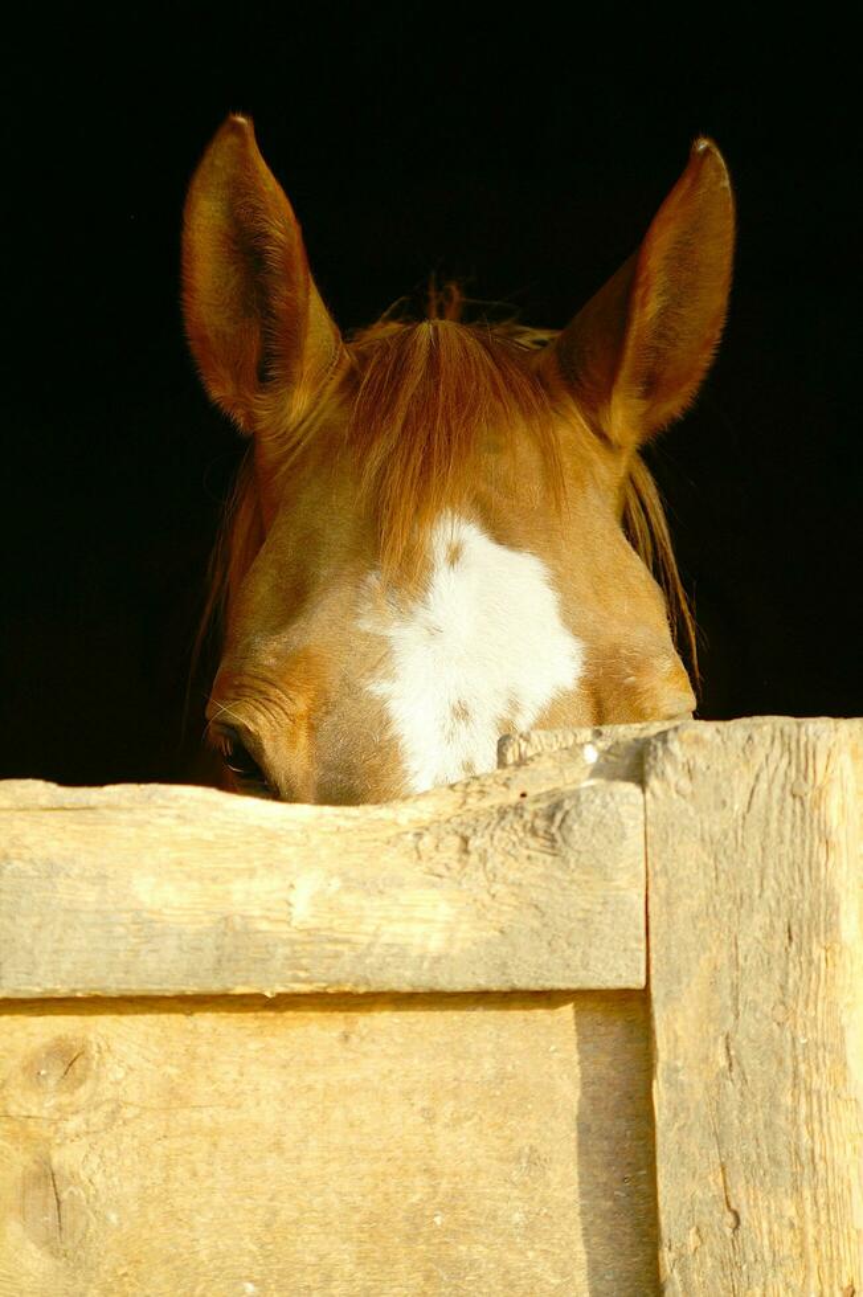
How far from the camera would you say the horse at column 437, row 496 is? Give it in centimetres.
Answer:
98.6 cm.
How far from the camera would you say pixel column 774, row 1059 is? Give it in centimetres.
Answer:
69.2 cm.
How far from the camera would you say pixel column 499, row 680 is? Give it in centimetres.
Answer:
92.1 cm.
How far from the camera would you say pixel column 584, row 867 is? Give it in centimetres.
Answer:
69.9 cm.
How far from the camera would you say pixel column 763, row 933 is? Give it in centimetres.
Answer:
69.6 cm.
